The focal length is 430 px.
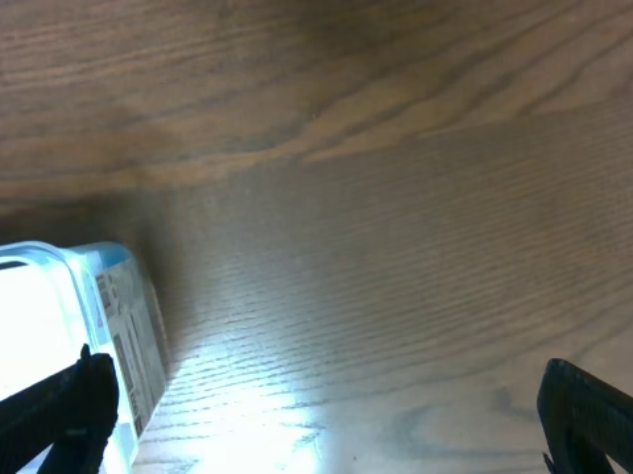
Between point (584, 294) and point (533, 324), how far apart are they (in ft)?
0.136

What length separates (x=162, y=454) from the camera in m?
0.293

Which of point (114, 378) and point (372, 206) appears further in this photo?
point (372, 206)

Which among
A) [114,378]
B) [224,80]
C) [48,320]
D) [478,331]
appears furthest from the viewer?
[478,331]

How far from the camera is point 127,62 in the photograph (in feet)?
0.868

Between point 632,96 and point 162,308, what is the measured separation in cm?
34.0

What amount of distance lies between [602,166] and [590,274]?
0.242 feet

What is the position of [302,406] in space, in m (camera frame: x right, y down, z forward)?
(-0.009, 0.115, 0.292)

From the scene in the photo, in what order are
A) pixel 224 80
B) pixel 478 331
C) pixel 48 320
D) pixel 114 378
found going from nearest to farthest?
1. pixel 114 378
2. pixel 48 320
3. pixel 224 80
4. pixel 478 331

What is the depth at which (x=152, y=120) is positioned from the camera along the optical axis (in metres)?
0.269

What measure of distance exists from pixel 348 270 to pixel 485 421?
0.147m

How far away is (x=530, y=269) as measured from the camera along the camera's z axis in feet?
0.938

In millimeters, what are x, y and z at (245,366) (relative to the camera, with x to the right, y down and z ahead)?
(-47, 87, 288)

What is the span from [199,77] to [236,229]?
0.098 meters

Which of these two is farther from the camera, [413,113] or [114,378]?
[413,113]

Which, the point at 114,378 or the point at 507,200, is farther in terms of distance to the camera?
the point at 507,200

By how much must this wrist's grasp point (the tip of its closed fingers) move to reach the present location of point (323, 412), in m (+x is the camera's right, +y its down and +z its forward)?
(0.003, 0.086, 0.198)

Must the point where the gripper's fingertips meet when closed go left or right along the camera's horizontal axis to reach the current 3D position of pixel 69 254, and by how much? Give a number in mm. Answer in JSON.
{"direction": "left", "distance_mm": 114}

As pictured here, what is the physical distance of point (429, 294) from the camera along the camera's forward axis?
0.937 feet

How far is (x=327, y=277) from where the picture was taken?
283 millimetres

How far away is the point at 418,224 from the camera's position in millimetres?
280

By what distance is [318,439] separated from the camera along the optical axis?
295 mm

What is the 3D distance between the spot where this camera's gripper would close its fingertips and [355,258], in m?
0.189

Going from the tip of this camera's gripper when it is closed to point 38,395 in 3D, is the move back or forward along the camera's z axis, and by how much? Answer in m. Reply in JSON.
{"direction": "back", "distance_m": 0.022}

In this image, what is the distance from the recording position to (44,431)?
0.073 metres

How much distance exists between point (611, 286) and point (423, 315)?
13.3cm

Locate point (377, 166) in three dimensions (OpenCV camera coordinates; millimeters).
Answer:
(40, -46, 276)
